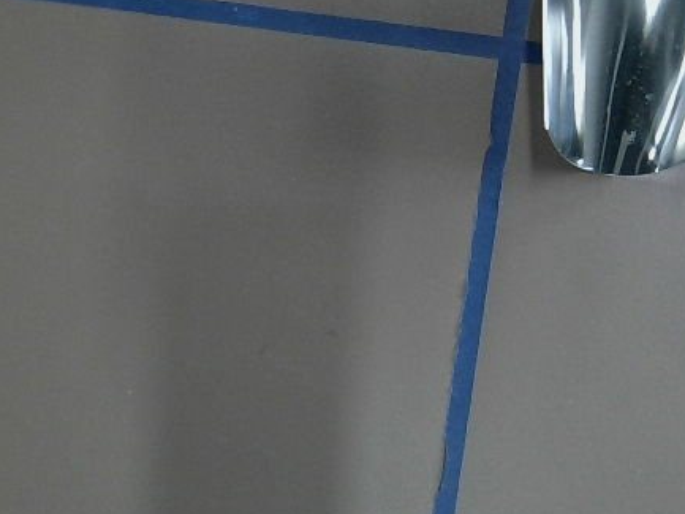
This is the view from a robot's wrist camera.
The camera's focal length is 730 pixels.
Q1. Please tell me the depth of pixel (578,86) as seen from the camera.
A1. About 30.1 centimeters

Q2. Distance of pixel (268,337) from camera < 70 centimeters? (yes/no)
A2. Yes

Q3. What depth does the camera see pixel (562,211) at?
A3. About 32.1 centimeters

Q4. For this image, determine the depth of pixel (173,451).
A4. About 34.9 centimeters

